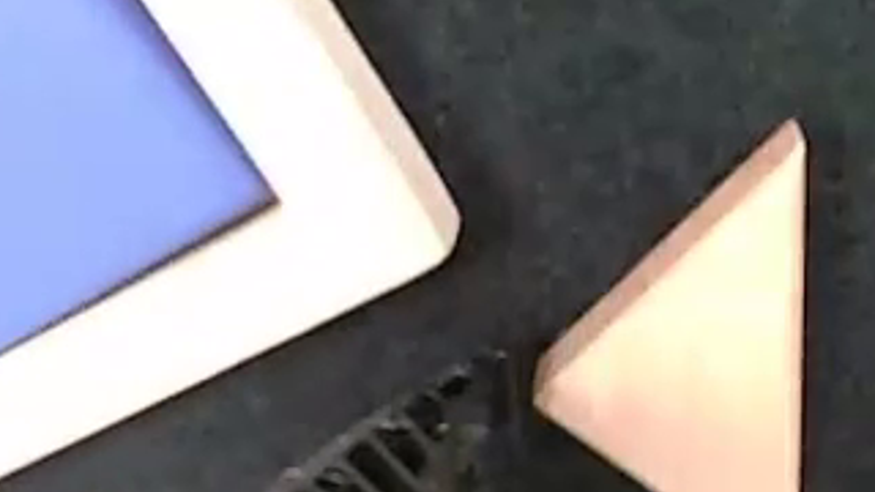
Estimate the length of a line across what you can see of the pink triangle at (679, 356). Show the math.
Real span: about 2.6 cm
Edge pixels: (545, 354), (805, 358)
Span in the image = sqrt((805 - 545)^2 + (358 - 354)^2) = 260 px
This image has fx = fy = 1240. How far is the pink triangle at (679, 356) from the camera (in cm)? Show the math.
Distance = focal length * real span / span in the image = 1240 * 2.6 / 260 = 12.4 cm
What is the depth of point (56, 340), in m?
0.125
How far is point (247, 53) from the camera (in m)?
0.112
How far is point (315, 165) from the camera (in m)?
0.117
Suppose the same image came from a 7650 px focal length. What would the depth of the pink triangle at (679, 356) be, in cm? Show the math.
Distance = focal length * real span / span in the image = 7650 * 2.6 / 260 = 76.5 cm
